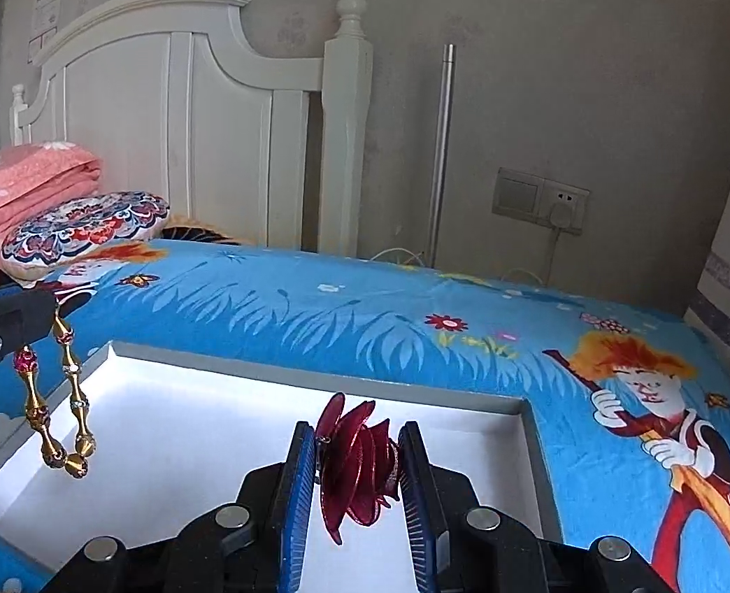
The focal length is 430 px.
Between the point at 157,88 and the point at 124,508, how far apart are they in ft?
3.473

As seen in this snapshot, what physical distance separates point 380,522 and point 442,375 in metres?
0.147

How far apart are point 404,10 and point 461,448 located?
79.2cm

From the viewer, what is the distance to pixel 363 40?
2.330 feet

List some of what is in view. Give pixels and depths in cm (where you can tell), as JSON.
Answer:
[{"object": "red flower ornament", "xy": [356, 464], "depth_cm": 10.8}, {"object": "gold bracelet", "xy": [59, 422]}, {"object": "white tray", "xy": [183, 422], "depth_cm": 24.7}]

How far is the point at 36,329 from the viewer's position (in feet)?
0.389

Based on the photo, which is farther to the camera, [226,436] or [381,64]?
[381,64]

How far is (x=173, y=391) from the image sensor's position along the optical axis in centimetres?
26.7

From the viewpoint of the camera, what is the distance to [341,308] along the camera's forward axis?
0.414 metres

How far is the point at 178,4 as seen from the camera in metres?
0.802

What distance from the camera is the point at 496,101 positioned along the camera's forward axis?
27.96 inches

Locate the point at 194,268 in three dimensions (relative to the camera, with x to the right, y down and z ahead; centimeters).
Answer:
(-19.4, -3.5, 46.5)

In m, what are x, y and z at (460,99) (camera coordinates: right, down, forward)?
(0.178, -0.369, 0.733)

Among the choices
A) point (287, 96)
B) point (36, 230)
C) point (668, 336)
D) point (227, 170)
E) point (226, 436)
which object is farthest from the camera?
point (227, 170)

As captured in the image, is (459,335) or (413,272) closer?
(459,335)

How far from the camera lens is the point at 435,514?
0.076 m

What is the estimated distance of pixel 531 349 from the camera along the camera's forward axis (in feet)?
1.221

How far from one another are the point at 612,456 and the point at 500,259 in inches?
23.59
